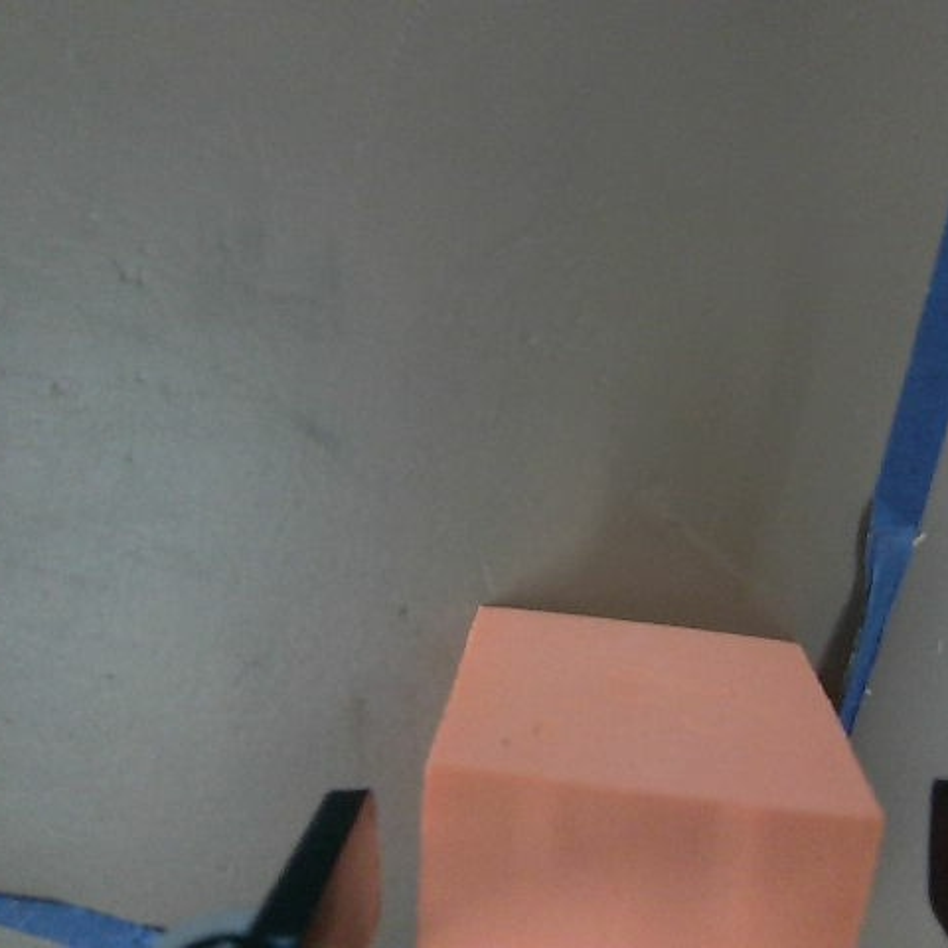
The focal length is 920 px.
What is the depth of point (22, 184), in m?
0.162
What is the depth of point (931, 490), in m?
0.167
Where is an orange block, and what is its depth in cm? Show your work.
Location: (642, 785)
Endpoints: (427, 778), (864, 778)
Size in the image = 864 - 427 = 437 px
Actual size ≈ 6.0 cm
Depth = focal length · actual size / size in the image = 920 · 6.0 / 437 = 12.6 cm
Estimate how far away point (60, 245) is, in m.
0.164
